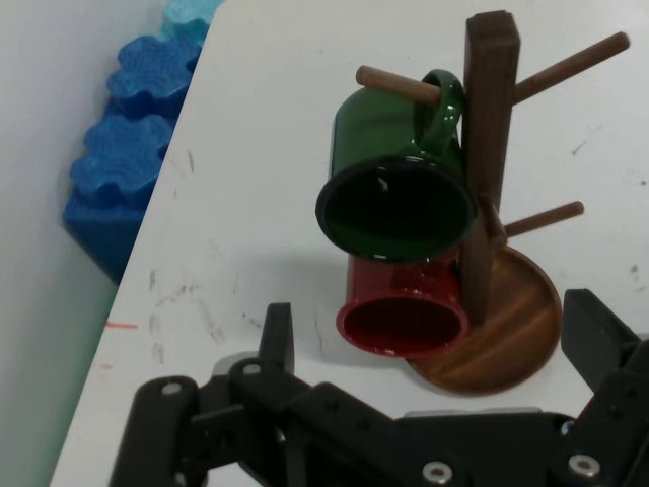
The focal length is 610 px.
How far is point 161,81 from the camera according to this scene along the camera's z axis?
81.5 centimetres

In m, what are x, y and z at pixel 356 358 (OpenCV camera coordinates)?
(0.028, 0.103, 0.546)

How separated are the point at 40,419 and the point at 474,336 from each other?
1.739ft

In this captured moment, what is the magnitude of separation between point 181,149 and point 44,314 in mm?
260

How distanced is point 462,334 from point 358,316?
87 millimetres

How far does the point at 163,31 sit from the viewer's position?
3.070ft

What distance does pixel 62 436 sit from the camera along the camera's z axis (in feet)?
2.545

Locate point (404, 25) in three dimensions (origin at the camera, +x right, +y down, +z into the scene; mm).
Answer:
(100, -274, 778)

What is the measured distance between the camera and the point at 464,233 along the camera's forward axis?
0.355 m

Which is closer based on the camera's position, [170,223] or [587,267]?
[587,267]

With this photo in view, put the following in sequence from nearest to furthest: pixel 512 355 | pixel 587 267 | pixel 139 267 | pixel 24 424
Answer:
pixel 512 355 < pixel 587 267 < pixel 139 267 < pixel 24 424

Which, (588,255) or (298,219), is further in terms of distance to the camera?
(298,219)

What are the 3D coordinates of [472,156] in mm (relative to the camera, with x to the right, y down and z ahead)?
(82, -48, 344)

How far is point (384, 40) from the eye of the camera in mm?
769

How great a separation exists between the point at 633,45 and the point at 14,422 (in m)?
0.825

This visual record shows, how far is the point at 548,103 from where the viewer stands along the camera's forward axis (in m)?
0.681

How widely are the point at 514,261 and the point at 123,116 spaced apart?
520 mm

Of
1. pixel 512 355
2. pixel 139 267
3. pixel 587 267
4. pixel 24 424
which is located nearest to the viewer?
pixel 512 355

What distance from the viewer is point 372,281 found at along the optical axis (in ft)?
1.475

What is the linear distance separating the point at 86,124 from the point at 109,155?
9.9 cm

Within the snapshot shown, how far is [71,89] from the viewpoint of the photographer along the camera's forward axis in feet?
2.600

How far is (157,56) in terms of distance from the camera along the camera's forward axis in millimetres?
843
